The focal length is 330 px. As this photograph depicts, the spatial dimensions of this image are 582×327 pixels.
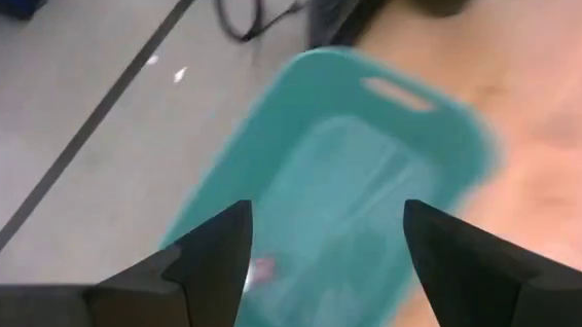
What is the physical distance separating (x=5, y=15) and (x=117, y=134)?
1.042 meters

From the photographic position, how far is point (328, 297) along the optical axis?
0.251 m

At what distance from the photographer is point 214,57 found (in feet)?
4.552

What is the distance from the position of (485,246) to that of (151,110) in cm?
147.8

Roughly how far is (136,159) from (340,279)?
1.283 metres

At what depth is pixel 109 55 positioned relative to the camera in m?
1.530

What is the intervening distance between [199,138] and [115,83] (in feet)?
1.711

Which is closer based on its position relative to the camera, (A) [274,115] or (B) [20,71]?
(A) [274,115]

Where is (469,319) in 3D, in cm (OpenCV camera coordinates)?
(4.0, 3.5, 7.3)

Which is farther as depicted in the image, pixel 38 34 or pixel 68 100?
pixel 38 34

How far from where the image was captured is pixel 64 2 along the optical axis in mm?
1702

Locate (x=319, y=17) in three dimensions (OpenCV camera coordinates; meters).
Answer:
(0.026, -0.133, 0.302)

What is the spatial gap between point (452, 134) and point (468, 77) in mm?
92

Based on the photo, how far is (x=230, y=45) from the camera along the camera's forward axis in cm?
138.3

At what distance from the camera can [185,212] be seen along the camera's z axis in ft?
0.717

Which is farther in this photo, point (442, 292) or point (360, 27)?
point (360, 27)

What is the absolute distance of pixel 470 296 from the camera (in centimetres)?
7.2

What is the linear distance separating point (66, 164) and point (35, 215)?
23.9 cm

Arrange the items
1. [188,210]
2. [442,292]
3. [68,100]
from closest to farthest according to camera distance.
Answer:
1. [442,292]
2. [188,210]
3. [68,100]

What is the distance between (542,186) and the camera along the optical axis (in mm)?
235

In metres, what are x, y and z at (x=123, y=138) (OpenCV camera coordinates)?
(-0.691, -0.105, 1.390)

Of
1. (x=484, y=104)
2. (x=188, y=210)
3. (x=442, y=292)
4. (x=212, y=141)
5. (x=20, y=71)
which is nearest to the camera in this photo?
(x=442, y=292)

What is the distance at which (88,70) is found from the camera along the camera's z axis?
5.044ft
